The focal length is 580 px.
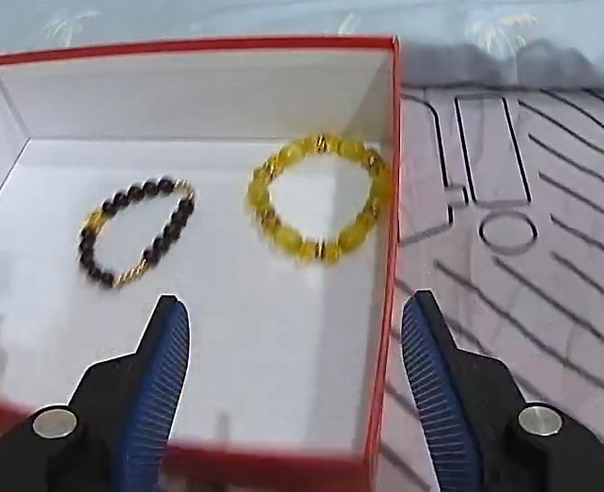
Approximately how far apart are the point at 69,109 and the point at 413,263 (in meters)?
0.21

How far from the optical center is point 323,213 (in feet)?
0.90

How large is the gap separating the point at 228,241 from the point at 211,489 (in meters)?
0.11

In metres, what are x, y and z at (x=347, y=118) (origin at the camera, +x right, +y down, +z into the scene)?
(0.022, -0.063, 0.283)

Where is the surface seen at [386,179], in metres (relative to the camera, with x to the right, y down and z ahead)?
(0.040, -0.031, 0.275)

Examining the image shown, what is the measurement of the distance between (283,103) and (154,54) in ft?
0.23

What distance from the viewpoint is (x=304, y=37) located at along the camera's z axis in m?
0.25

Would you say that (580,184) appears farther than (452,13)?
No

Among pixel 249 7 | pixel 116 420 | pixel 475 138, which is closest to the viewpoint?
pixel 116 420

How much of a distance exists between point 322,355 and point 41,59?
210mm

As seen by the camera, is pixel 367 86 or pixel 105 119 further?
pixel 105 119

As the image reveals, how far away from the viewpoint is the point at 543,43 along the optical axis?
279 millimetres

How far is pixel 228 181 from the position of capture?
29.1 centimetres

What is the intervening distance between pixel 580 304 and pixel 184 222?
184 mm

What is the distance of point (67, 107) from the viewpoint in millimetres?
303

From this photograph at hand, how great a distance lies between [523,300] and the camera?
232 millimetres

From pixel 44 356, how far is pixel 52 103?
0.15 m

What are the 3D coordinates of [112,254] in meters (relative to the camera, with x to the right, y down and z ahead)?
(-0.091, 0.005, 0.271)

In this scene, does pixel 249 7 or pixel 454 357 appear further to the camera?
pixel 249 7

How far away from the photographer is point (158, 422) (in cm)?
9.5

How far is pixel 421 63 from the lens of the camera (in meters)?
0.30

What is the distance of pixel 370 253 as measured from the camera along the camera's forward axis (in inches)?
10.07

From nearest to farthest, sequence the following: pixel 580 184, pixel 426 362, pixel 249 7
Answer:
pixel 426 362, pixel 580 184, pixel 249 7
